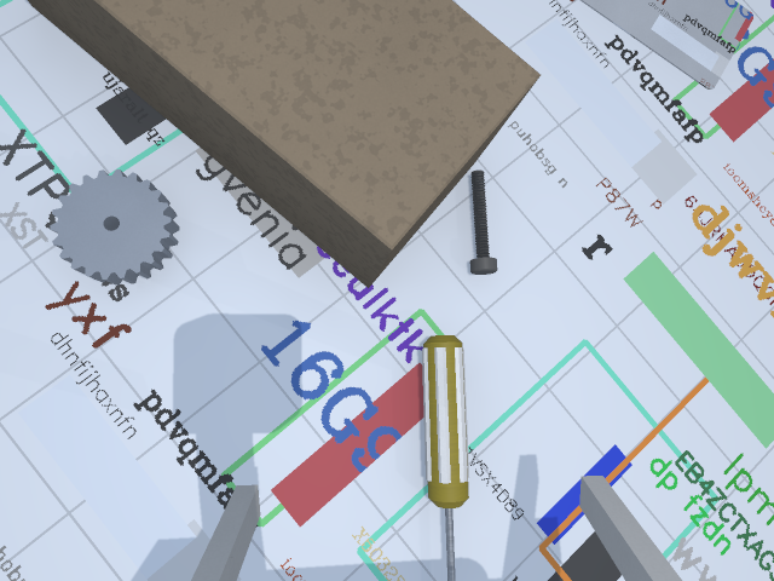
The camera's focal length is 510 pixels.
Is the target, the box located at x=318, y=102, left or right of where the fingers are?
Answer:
Left
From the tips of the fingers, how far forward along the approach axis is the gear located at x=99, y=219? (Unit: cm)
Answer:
5.2 cm
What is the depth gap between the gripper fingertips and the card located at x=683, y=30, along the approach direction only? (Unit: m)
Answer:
0.133 m
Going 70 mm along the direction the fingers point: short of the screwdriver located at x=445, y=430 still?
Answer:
No
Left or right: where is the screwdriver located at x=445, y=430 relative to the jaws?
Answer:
Right
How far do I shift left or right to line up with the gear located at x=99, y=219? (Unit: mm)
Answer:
Left by 120 mm
